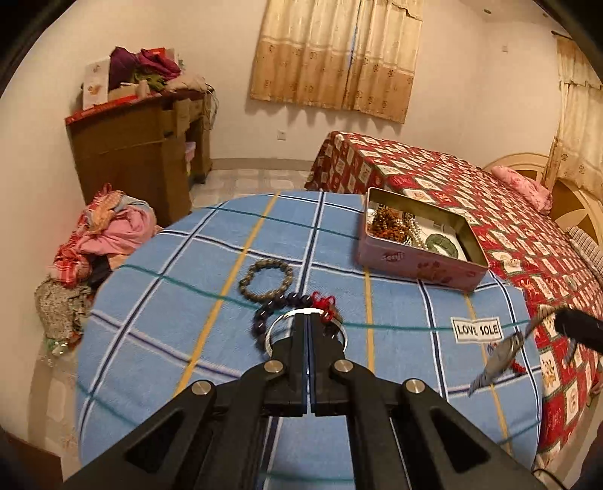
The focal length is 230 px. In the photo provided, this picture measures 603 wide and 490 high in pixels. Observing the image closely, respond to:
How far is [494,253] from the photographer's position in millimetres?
392

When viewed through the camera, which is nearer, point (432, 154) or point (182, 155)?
point (182, 155)

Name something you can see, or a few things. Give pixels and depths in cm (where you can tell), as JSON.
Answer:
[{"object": "thin silver bangle", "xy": [277, 326]}, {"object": "red knotted tassel", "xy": [325, 304], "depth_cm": 22.5}, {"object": "blue checked tabletop", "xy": [181, 301], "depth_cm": 21.2}, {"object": "grey-brown beaded bracelet", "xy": [266, 281]}]

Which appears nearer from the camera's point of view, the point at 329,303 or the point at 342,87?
the point at 329,303

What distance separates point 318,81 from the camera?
1.554 metres

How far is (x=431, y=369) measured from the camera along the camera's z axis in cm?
19.3

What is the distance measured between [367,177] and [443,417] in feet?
2.817

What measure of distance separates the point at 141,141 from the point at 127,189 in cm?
26.1

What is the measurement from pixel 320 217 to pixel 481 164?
8.503 feet

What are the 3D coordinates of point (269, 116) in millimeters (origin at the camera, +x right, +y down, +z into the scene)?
(-312, -1284, 1768)

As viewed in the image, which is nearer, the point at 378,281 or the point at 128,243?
the point at 378,281

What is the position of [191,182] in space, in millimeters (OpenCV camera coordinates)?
(-907, -626, 1640)

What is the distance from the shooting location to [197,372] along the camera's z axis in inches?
6.47

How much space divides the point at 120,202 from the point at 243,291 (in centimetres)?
101.7

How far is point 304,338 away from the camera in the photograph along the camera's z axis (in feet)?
0.336

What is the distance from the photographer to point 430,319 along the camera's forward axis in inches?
9.48

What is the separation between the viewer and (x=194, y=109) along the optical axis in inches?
45.65

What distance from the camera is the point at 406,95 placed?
166.5 centimetres
